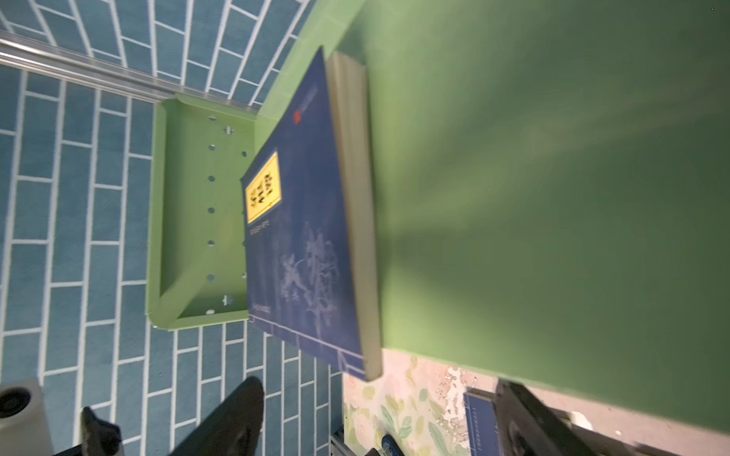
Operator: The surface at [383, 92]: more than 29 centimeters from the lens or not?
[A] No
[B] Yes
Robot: A
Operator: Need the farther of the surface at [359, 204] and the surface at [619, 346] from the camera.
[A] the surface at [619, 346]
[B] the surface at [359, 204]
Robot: B
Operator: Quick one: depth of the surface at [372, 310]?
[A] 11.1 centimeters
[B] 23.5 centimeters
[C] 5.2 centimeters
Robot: A
